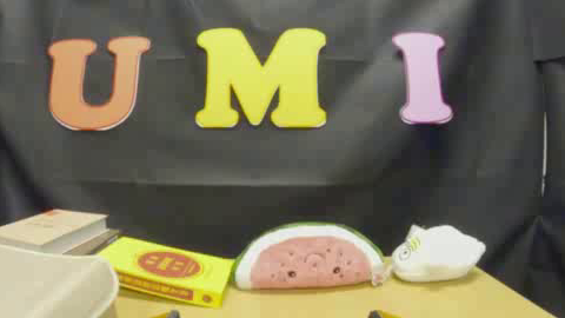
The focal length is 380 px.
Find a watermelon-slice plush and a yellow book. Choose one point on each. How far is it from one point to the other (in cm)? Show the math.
Watermelon-slice plush: pixel (307, 253), depth ~ 71.6 cm
Yellow book: pixel (177, 273), depth ~ 65.7 cm
Difference across the image ~ 25.0 cm
Depth difference = 71.6 - 65.7 = 5.9 cm
Straight-line distance = sqrt(difference across the image**2 + depth difference**2) = sqrt(25.0**2 + 5.9**2) = 25.7 cm
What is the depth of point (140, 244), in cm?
75.2
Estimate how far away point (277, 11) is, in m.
1.04
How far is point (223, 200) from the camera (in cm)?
102.6
